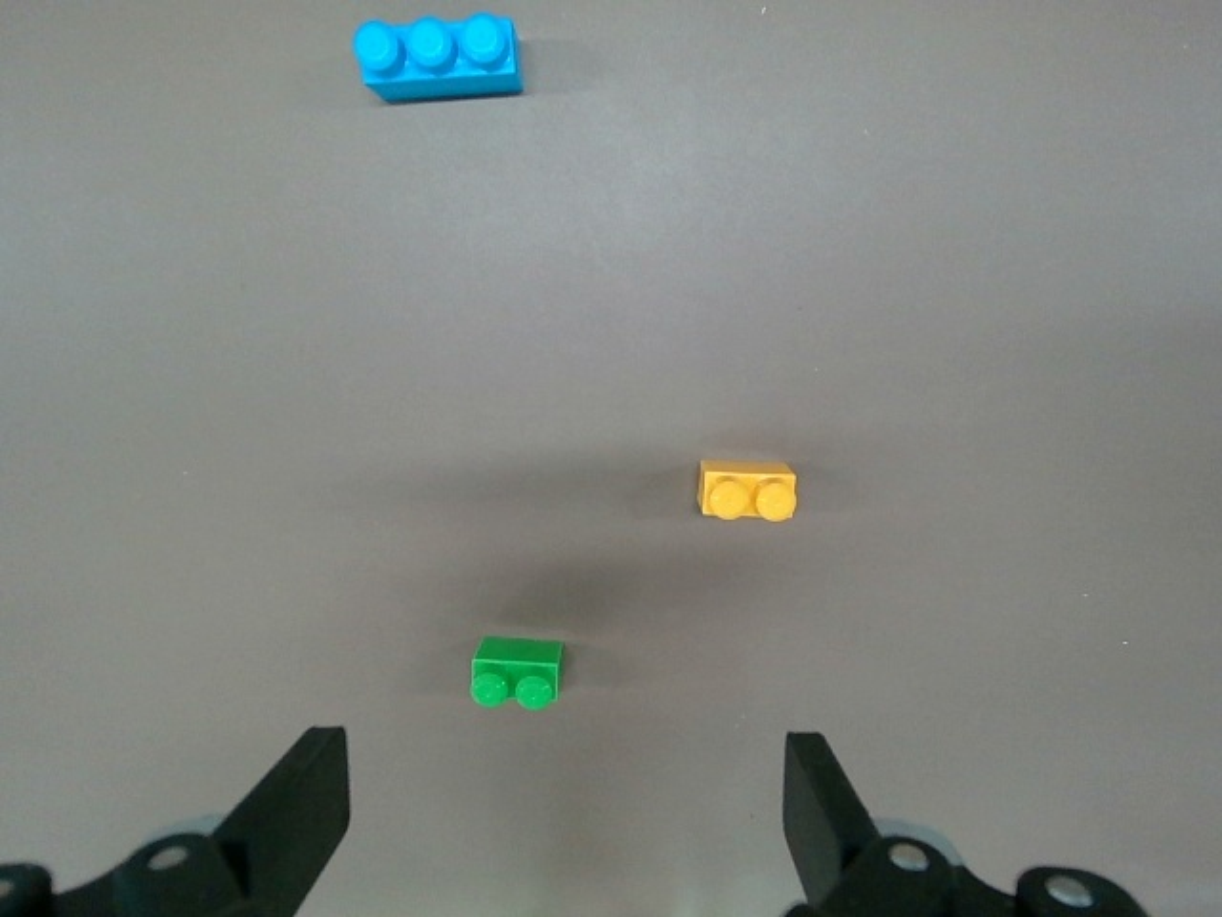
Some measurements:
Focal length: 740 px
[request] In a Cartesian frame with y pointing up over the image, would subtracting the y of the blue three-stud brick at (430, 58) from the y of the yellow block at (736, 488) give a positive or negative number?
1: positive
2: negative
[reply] 2
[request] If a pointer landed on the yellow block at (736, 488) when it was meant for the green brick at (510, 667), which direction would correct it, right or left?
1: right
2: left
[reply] 2
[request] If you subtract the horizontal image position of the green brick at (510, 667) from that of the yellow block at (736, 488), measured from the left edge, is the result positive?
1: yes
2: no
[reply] 1
